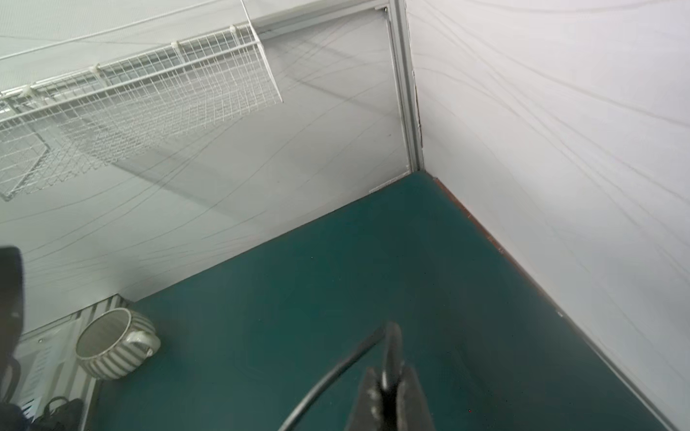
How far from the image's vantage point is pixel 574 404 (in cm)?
41.8

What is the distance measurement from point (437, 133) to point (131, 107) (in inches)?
22.65

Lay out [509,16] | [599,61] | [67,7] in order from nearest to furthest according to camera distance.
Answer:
[599,61] < [509,16] < [67,7]

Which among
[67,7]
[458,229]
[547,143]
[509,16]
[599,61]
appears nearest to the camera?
[599,61]

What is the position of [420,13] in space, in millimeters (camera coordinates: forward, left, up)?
(582, -143, 351)

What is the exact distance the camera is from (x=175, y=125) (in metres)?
0.633

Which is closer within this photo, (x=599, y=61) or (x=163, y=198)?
(x=599, y=61)

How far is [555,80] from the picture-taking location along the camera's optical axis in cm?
35.7

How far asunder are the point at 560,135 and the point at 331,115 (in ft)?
1.510

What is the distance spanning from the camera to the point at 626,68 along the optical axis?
278 millimetres

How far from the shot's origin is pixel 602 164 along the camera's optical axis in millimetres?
343

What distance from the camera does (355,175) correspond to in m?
0.815

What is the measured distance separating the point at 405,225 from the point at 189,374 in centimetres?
47.7

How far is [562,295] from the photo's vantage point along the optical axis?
50.2cm

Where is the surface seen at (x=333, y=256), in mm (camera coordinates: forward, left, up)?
(717, 17, -79)

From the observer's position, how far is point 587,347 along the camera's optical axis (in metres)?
0.459

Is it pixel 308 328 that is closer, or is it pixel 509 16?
pixel 509 16

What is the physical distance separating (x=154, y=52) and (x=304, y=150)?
304 mm

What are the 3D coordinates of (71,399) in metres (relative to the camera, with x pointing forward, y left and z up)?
(0.634, 0.453, -0.286)

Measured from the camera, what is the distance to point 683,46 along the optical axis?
0.753ft

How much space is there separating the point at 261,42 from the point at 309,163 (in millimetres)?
253

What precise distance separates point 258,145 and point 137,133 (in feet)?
0.662

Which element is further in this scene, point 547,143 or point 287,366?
point 287,366
